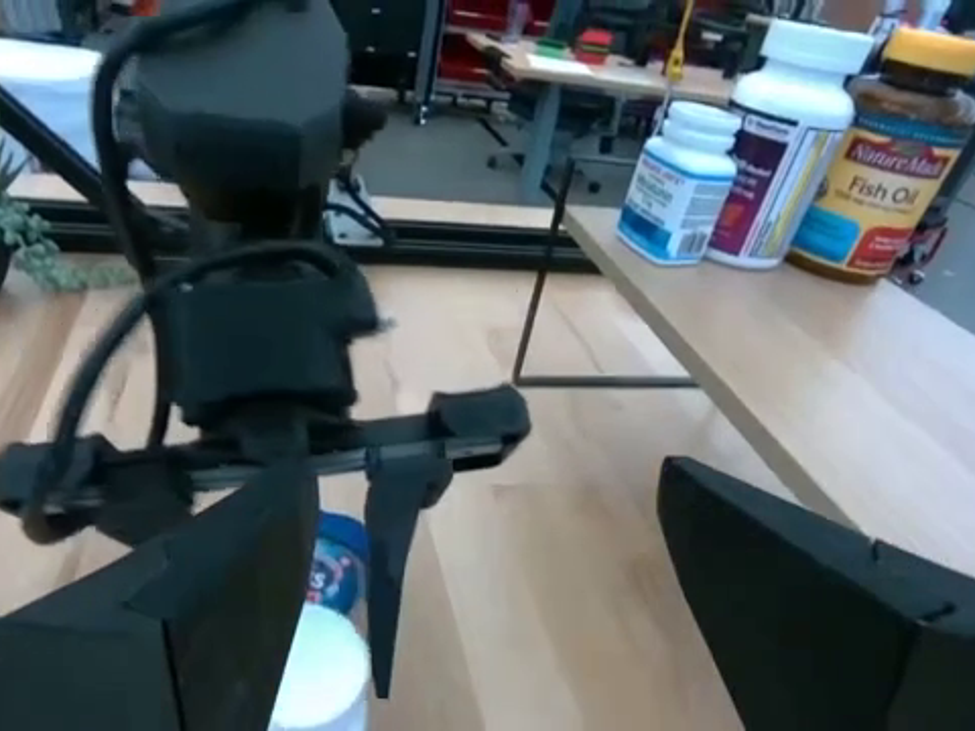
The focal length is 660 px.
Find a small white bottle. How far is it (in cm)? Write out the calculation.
Pixel: (685, 173)
Endpoints: (650, 261), (711, 108)
Span in the image = √((711 − 650)² + (261 − 108)²) = 165 px
True span ≈ 8.7 cm
Distance = focal length × true span ÷ span in the image = 660 × 8.7 ÷ 165 = 34.8 cm
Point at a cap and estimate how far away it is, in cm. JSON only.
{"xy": [941, 51], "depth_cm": 34.8}
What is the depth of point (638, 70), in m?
2.484
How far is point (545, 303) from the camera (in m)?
0.639
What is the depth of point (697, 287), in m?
0.369
